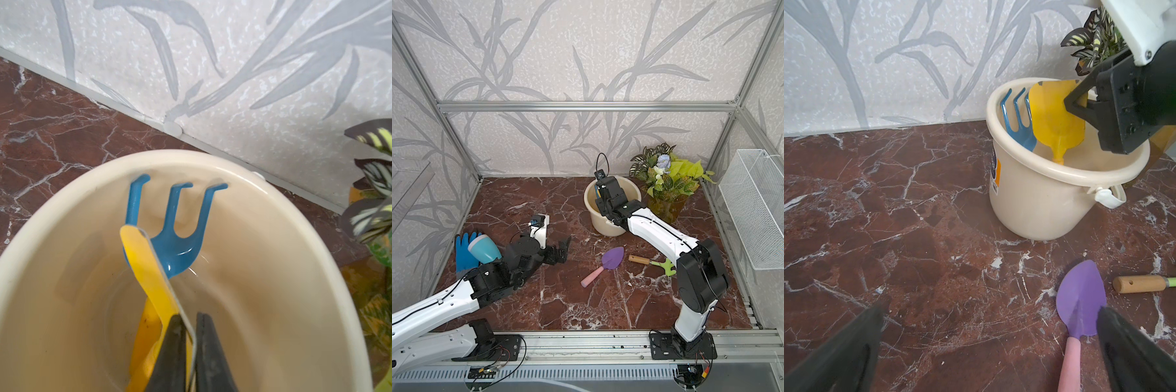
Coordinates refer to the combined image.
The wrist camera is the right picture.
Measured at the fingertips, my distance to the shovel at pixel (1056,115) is 24.4 centimetres.
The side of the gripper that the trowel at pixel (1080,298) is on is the right.
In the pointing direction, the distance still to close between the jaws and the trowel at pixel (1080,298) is 16.7 centimetres.
